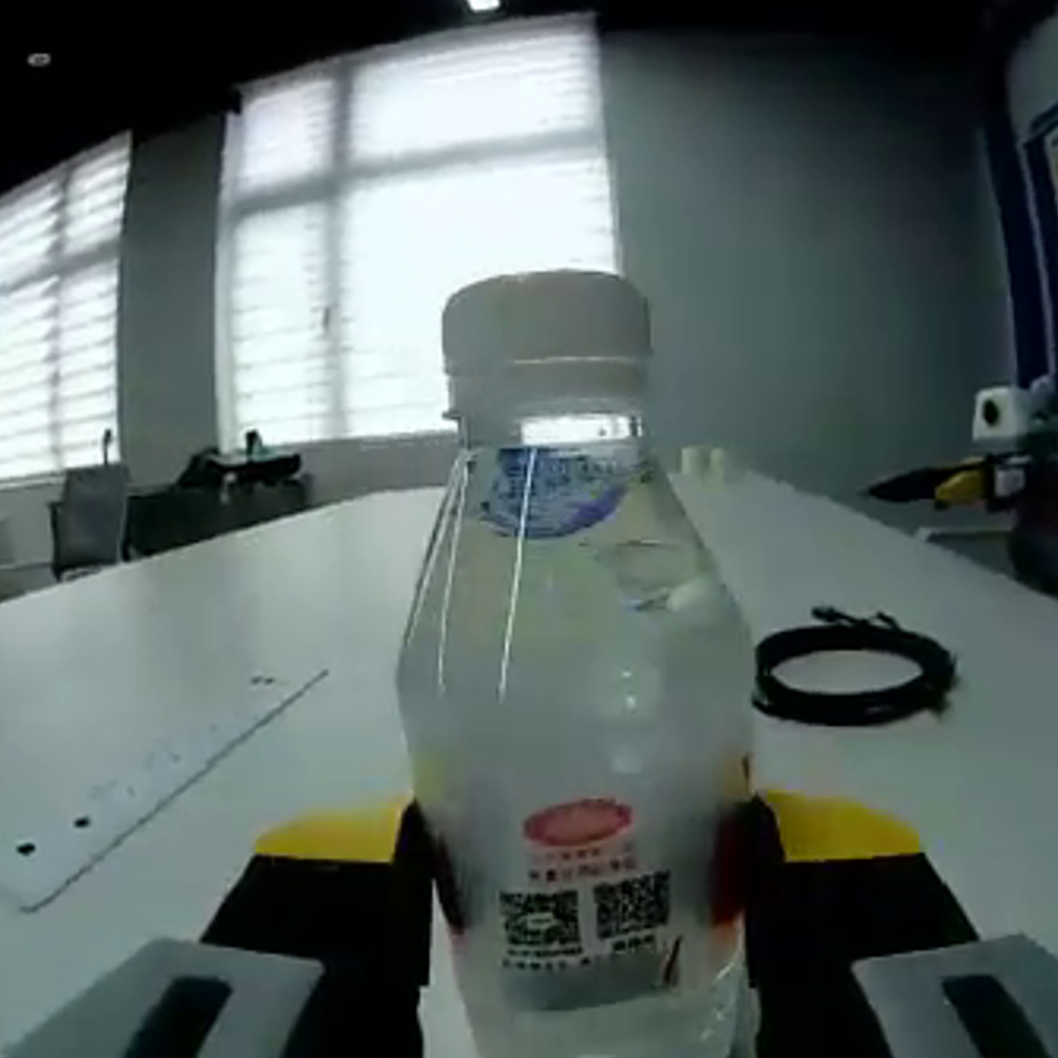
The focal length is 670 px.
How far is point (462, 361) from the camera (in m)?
0.09
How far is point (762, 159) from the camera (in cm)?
230.5
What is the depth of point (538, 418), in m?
0.09
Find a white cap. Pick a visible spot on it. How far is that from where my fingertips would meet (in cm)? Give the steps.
Where the fingertips would meet: pixel (591, 750), depth ≈ 12.4 cm
White cap: pixel (547, 314), depth ≈ 8.7 cm
Ahead = object depth − fingertip depth = 8.7 − 12.4 = -3.7 cm
Right of the fingertips ≈ -0.5 cm
Down from the fingertips ≈ -7.4 cm
Total distance = √(ahead² + right² + down²) = √((-3.7)² + (-0.5)² + (-7.4)²) = 8.3 cm
